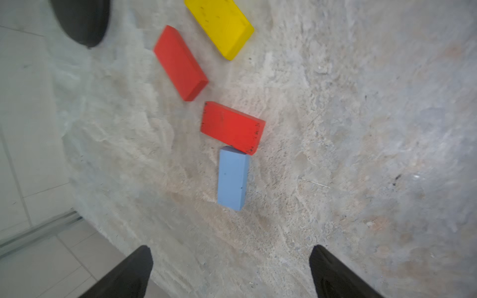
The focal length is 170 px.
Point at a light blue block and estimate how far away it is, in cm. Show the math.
Pixel: (233, 179)
Endpoints: (228, 207), (235, 149)
Size in pixels = sqrt((235 - 228)**2 + (207 - 149)**2) = 58 px
True size ~ 6.2 cm
Depth = focal length * true size / size in pixels = 170 * 6.2 / 58 = 18.2 cm
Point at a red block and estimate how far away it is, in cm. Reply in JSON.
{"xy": [232, 127], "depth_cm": 15.2}
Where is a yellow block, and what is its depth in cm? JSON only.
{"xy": [220, 25], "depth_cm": 13.0}
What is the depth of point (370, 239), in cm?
13.9
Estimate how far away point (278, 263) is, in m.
0.188
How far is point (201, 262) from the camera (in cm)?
24.7
